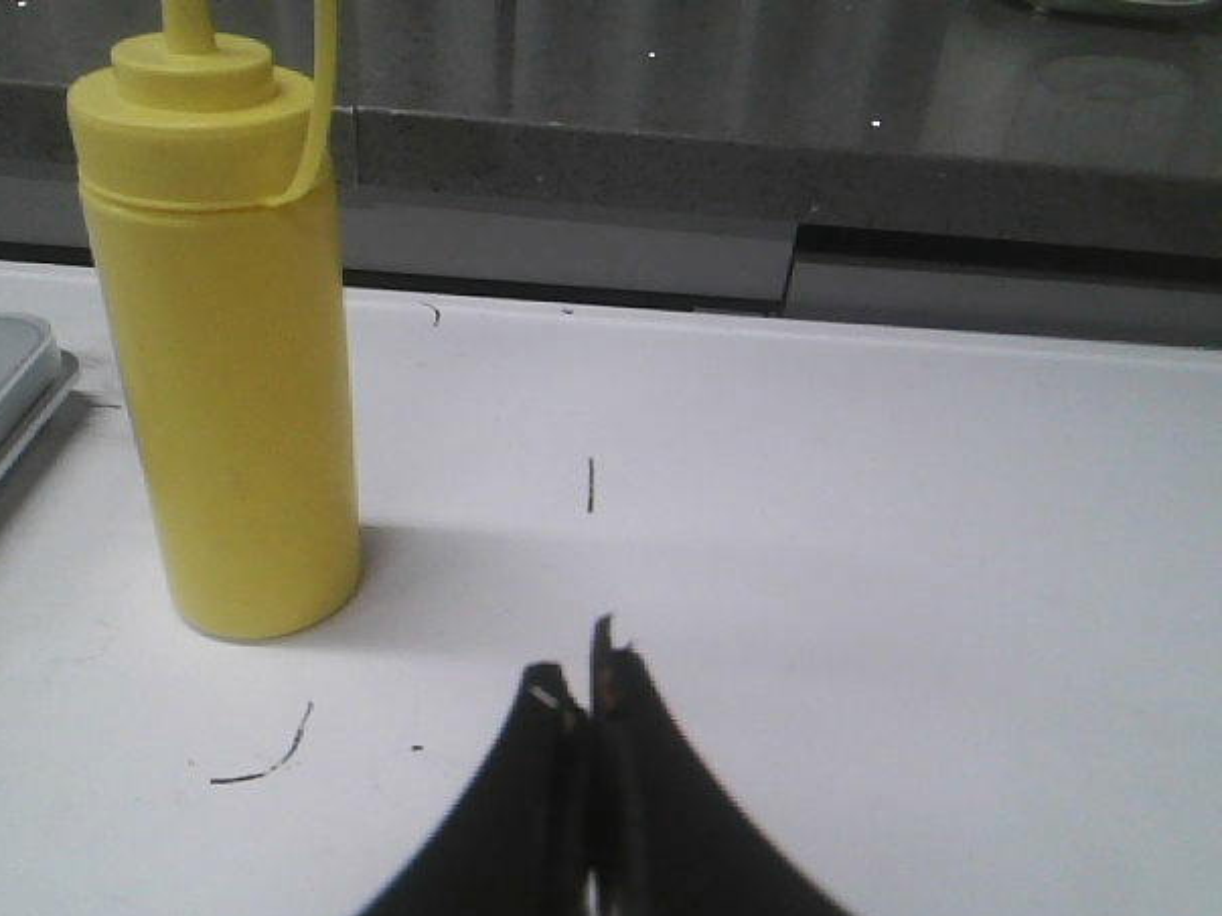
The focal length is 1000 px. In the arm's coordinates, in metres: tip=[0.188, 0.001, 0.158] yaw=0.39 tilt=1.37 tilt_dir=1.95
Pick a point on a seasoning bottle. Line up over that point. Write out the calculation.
Seasoning bottle: pixel (230, 343)
Going straight down, the gripper lands: below the picture
Gap right in the picture: about -0.089 m
Gap up in the picture: about 0.151 m
Picture right, in the arm's axes = (cos(yaw), sin(yaw)) = (cos(0.39), sin(0.39)) = (0.925, 0.380)
Picture up, in the arm's axes = (-sin(yaw), cos(yaw)) = (-0.380, 0.925)
Move = gap right * picture right + gap up * picture up = -0.089 * (0.925, 0.380) + 0.151 * (-0.380, 0.925) = (-0.140, 0.106) m
New position = tip + move = (0.188, 0.001) + (-0.140, 0.106) = (0.048, 0.107) m
Length of the move = sqrt((-0.140)^2 + 0.106^2) = 0.176 m
Already lined up (within 0.02 m)? 0.176 >= 0.02, so no
